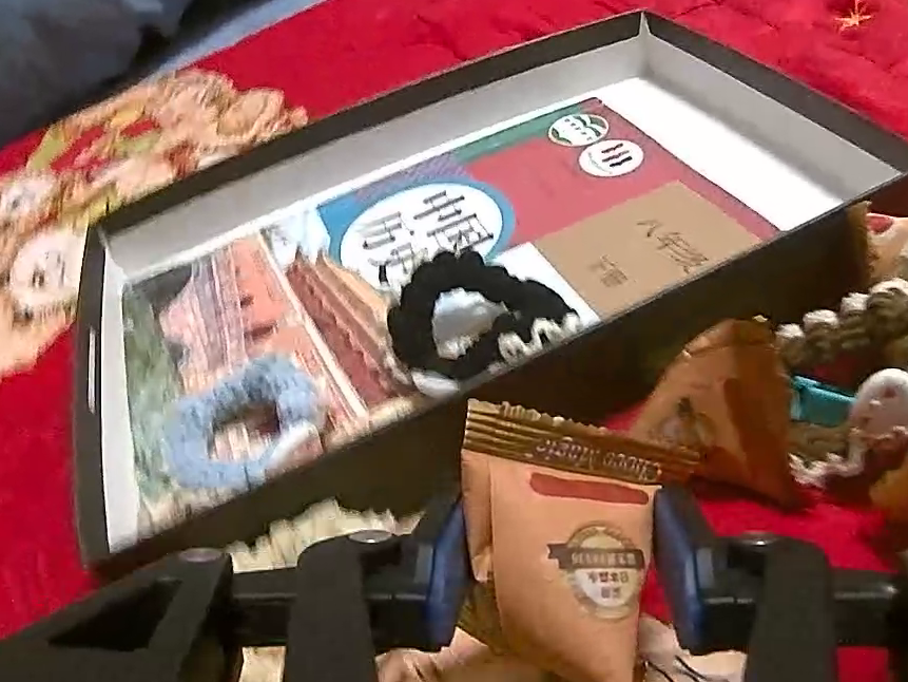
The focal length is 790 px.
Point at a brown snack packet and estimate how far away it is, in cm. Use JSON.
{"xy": [557, 496], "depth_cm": 14.0}
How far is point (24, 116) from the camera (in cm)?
55.9
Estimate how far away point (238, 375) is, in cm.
26.4
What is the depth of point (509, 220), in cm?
34.0
